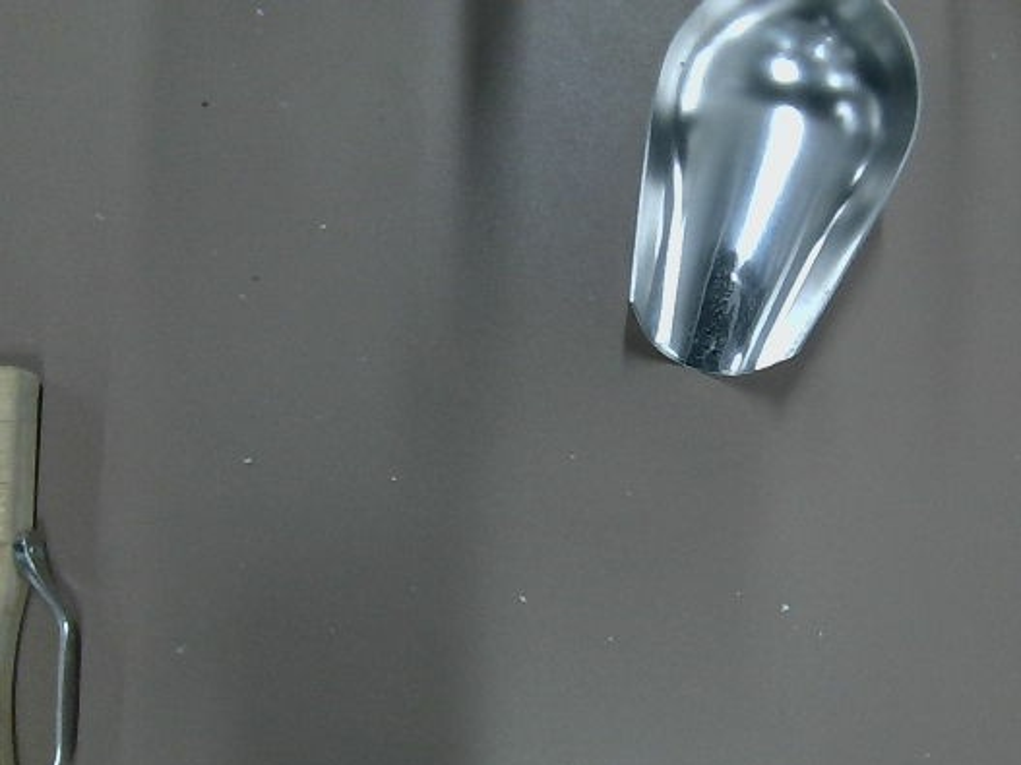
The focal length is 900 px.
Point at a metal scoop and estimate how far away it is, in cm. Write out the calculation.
Location: (768, 184)
Edges: (644, 167), (886, 198)
Size in pixels = sqrt((886 - 644)^2 + (198 - 167)^2) = 244 px
Physical size ≈ 9.3 cm
Distance = focal length * physical size / size in pixels = 900 * 9.3 / 244 = 34.3 cm
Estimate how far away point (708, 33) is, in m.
0.333
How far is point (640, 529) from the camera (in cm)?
35.5
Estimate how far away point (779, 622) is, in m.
0.355
